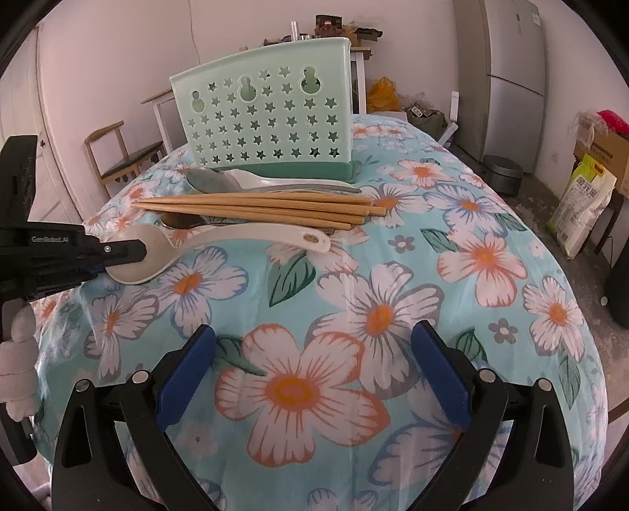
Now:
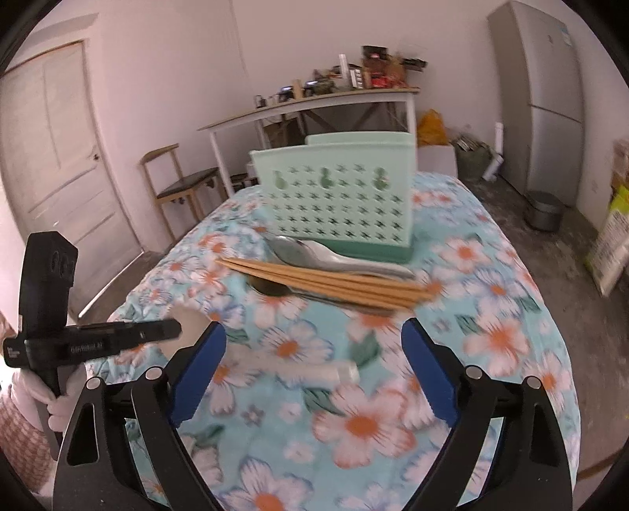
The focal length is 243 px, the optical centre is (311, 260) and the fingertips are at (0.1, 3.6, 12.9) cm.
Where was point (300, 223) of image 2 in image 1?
[221, 149]
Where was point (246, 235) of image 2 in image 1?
[167, 177]
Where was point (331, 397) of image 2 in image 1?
[243, 347]
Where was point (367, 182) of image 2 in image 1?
[295, 86]
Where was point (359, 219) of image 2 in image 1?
[288, 133]
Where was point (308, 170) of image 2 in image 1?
[228, 83]
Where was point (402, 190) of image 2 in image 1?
[336, 93]
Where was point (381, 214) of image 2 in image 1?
[314, 123]
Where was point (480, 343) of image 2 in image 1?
[460, 264]
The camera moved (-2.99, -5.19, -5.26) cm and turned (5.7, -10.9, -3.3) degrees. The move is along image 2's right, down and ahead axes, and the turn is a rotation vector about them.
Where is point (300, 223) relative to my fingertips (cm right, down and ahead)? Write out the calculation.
Match in image 1: (221, 149)
Lens distortion: too large to triangulate
Depth: about 30.5 cm
Right of the camera = (x - centre x) * depth / focal length = (300 - 311) * 30.5 / 243 = -1.4 cm
Down from the camera = (y - centre y) * depth / focal length = (223 - 260) * 30.5 / 243 = -4.6 cm
Offset = (right, down, depth) - fingertips = (-1.4, -4.6, 30.5) - (0.1, 3.6, 12.9) = (-1.5, -8.2, 17.6) cm
Between the fingers? no
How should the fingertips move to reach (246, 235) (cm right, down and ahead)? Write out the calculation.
Match in image 1: (167, 177)
Lens distortion: too large to triangulate
Depth: about 35.7 cm
Right of the camera: about -9.9 cm
Down from the camera: about -3.8 cm
Offset = (right, down, depth) - fingertips = (-9.9, -3.8, 35.7) - (0.1, 3.6, 12.9) = (-10.0, -7.4, 22.8) cm
Between the fingers? no
